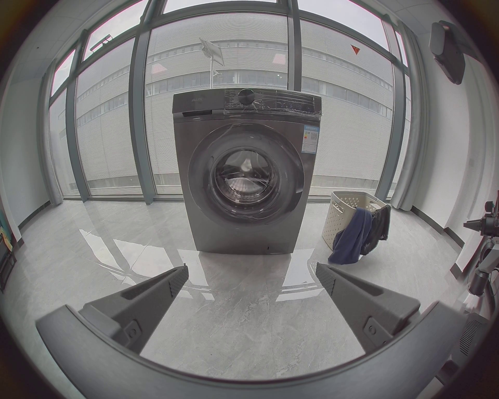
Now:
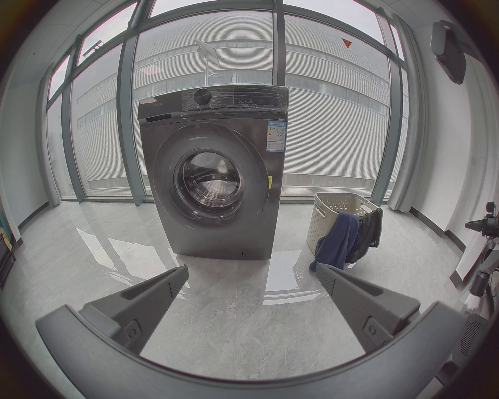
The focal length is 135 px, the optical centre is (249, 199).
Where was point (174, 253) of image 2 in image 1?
[196, 251]
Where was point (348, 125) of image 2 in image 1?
[355, 128]
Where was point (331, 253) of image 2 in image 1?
[348, 245]
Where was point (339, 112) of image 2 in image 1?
[348, 116]
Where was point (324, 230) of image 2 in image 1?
[342, 224]
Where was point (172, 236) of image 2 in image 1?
[199, 234]
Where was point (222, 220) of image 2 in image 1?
[256, 216]
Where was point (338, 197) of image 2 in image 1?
[350, 195]
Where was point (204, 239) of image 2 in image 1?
[232, 236]
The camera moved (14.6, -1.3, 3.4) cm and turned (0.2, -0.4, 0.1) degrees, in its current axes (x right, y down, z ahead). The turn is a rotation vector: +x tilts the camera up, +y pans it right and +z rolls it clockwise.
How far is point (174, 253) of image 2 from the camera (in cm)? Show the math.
In image 1: (196, 251)
Lens distortion: too large to triangulate
Estimated depth ≈ 73.6 cm
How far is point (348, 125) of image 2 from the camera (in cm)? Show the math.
In image 1: (355, 128)
Lens distortion: too large to triangulate
Estimated depth ≈ 107.9 cm
